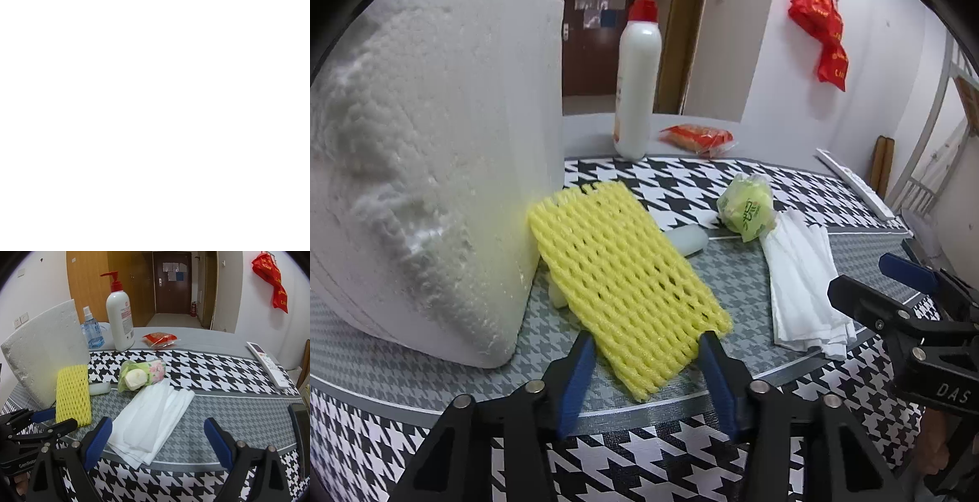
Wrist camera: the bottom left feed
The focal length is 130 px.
From where this photo was taken, how far away is the folded white cloth located at (153, 418), in centimetres? Don't use digits. -> Fourteen centimetres
Give the 3D distance separating the folded white cloth located at (153, 418) and point (134, 279). [centimetres] Don't use digits. -> Two hundred seventeen centimetres
Given point (82, 380) and point (171, 445), return the one closer to the camera. -> Point (171, 445)
Need depth of point (134, 279) from the camera. [centimetres] Don't use digits. -> One hundred fifty-three centimetres
how much farther is point (223, 300) compared to point (239, 370)
[centimetres] Don't use digits. -> Ninety-seven centimetres
Compare point (239, 370) with point (102, 456): which one is closer to the camera? -> Point (102, 456)
Find the real distance, not the image one, between point (82, 380) and point (171, 445). [centimetres] Don't use digits. -> Seventeen centimetres
